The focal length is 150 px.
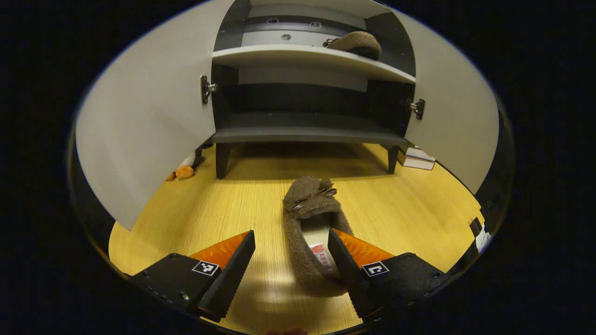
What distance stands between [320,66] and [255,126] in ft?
0.805

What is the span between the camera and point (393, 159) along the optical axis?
32.1cm

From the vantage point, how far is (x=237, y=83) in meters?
0.359

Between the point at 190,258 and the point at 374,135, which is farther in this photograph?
the point at 374,135

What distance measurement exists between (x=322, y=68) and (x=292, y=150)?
0.933 feet

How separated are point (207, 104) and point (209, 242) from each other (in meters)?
0.266

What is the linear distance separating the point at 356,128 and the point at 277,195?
0.786ft

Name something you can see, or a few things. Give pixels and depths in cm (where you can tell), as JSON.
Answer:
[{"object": "shoe cabinet", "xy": [307, 135], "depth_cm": 26.0}, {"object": "brown fuzzy shoe", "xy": [309, 218]}, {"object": "wooden floor", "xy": [233, 204], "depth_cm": 23.6}]

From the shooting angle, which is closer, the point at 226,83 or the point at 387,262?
the point at 387,262

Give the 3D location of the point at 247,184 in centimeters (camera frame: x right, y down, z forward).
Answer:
(-9.9, 3.5, 28.5)

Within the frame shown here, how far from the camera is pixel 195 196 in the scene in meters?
0.241

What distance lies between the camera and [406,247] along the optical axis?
6.40 inches

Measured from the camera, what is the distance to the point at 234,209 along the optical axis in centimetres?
22.9

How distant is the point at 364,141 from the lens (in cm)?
26.6

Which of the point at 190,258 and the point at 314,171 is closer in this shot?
the point at 190,258

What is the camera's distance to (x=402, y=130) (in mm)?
292

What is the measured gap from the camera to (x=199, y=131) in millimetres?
206

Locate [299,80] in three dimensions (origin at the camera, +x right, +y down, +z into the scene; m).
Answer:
(0.008, -0.311, 0.382)
